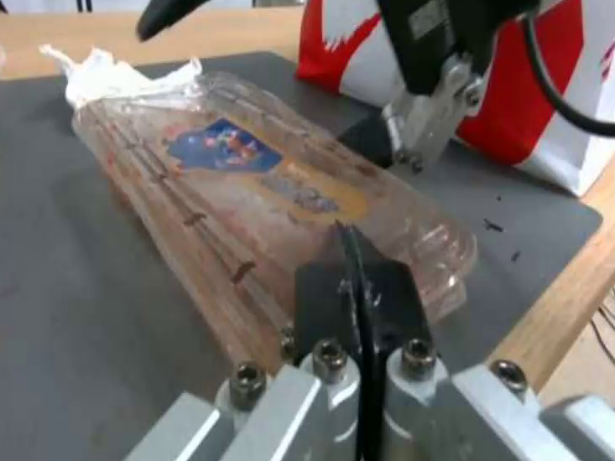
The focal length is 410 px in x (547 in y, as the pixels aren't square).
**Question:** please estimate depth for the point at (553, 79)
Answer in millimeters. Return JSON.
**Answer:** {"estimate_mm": 273}

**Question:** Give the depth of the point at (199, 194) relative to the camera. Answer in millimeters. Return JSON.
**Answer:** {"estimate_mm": 191}

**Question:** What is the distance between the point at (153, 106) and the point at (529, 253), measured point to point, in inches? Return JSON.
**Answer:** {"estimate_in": 9.4}

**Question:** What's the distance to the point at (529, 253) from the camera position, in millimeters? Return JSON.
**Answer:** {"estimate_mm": 232}

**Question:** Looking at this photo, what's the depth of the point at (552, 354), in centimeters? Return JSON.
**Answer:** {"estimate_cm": 17.7}

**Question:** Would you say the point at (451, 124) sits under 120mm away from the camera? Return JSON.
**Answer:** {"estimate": false}

